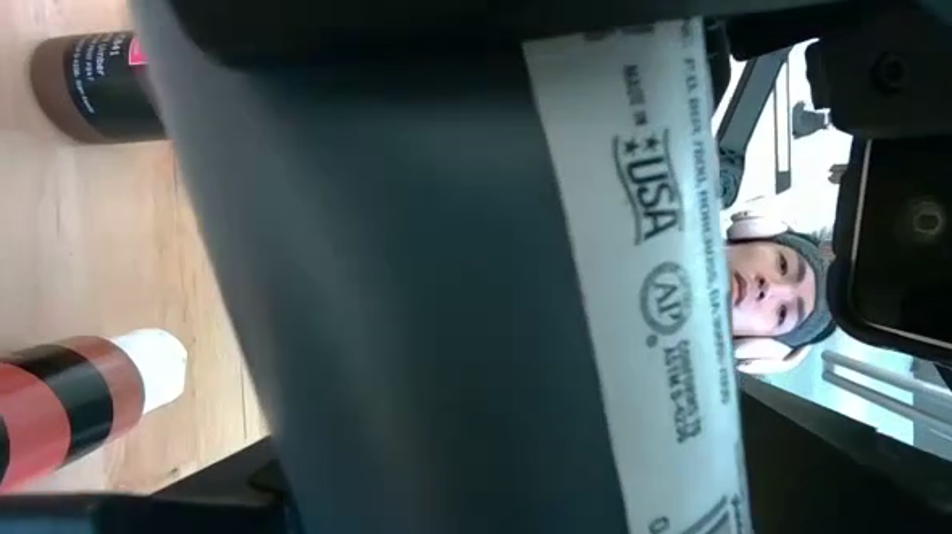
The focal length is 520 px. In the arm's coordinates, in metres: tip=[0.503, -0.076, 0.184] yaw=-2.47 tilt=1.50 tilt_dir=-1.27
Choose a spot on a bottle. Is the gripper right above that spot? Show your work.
Bottle: pixel (87, 66)
Spot straight below the gripper: (28, 448)
Offset right in the picture: about -0.061 m, after correcting for the viewing angle (in raw pixels, the point is right of the landing spot)
Offset up in the picture: about 0.089 m
Picture right, in the arm's axes = (cos(yaw), sin(yaw)) = (cos(-2.47), sin(-2.47)) = (-0.783, -0.622)
Picture up, in the arm's axes = (-sin(yaw), cos(yaw)) = (0.622, -0.783)
Move = offset right * picture right + offset up * picture up = -0.061 * (-0.783, -0.622) + 0.089 * (0.622, -0.783) = (0.103, -0.032) m
Target = tip + move = (0.503, -0.076) + (0.103, -0.032) = (0.606, -0.108) m
Length of the move = sqrt(0.103^2 + (-0.032)^2) = 0.108 m
Lined up (within 0.02 m)? 0.108 >= 0.02, so no
